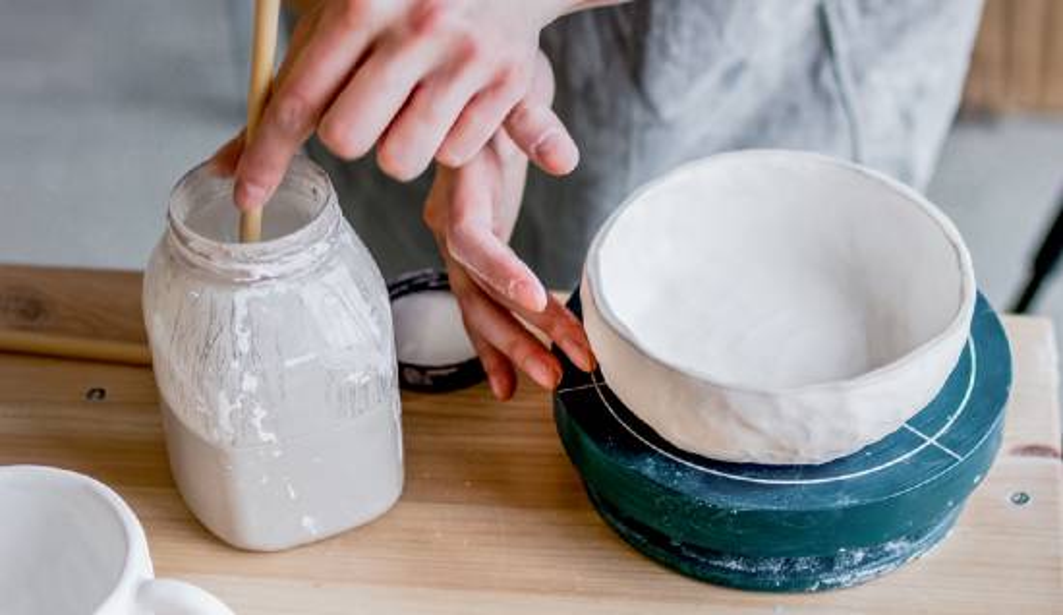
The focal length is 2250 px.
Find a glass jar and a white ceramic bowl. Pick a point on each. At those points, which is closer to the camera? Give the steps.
Glass jar: at (275, 362), depth: about 88.2 cm
White ceramic bowl: at (775, 306), depth: about 99.6 cm
Compare the depths: 88.2 < 99.6
Closer: glass jar
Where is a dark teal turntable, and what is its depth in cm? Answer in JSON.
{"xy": [791, 497], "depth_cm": 89.3}
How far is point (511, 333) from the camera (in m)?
0.978
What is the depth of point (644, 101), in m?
1.181
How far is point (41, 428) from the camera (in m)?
0.995
